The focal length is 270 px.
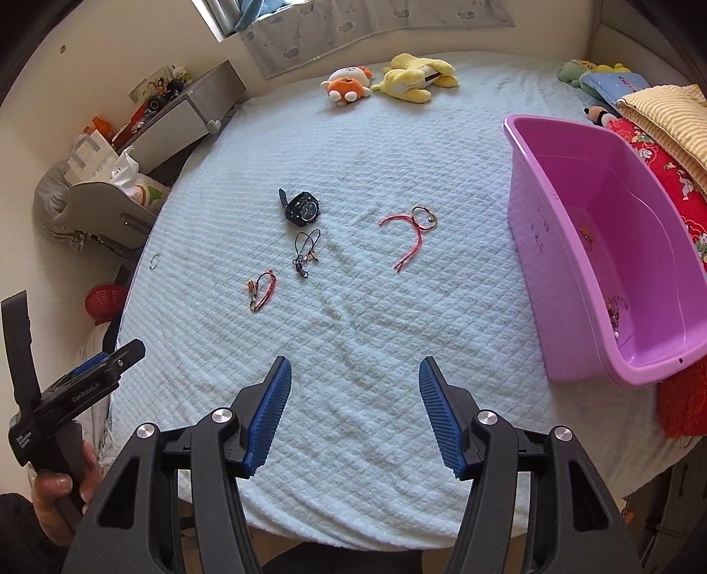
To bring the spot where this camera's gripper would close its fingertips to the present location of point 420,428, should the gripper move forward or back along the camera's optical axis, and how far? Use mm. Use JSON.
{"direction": "forward", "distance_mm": 192}

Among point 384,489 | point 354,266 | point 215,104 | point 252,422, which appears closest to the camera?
point 252,422

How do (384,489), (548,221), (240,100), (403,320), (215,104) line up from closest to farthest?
(548,221), (384,489), (403,320), (215,104), (240,100)

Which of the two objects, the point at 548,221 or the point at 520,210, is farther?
the point at 520,210

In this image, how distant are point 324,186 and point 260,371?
393 mm

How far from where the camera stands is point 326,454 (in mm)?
335

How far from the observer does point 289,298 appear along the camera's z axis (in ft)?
1.480

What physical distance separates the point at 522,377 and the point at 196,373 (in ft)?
1.789

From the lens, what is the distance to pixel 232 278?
0.511 metres

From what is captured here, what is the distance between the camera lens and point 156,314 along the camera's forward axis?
54.8cm

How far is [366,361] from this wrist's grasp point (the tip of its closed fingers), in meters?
0.247

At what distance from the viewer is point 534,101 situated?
1.694ft

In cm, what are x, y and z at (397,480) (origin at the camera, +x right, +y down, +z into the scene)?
(5.5, 23.4, 29.7)

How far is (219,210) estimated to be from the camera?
2.036 ft

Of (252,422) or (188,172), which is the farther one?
(188,172)

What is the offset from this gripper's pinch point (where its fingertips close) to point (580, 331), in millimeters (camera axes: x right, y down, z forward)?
(212, -8, 60)

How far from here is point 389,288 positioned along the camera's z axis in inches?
16.03

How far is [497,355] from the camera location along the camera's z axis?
0.327m

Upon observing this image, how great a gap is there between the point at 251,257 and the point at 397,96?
2.019 feet

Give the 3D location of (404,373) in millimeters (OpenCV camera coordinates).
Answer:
(66, 97, 355)

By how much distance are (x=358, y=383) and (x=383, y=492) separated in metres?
0.160

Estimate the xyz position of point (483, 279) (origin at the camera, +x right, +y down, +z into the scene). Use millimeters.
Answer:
(193, -34, 377)

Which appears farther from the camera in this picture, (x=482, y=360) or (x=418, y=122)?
(x=418, y=122)

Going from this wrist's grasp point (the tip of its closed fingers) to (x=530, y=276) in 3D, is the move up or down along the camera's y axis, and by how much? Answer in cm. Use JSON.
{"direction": "up", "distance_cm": 7.2}

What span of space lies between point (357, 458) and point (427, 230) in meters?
0.369

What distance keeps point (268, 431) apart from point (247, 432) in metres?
0.014

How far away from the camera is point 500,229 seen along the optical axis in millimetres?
400
